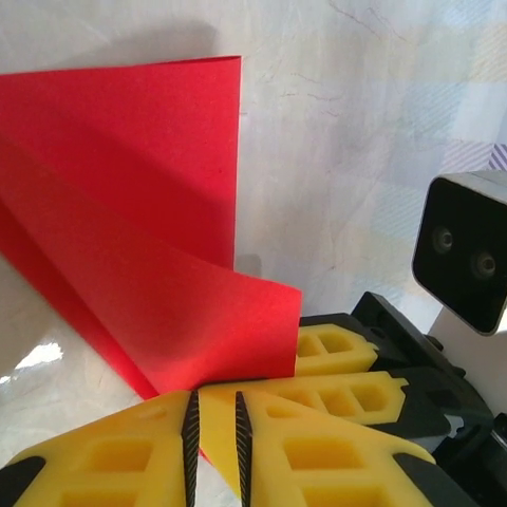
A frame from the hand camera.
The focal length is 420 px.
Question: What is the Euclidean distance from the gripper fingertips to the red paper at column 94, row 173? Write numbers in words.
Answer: two inches

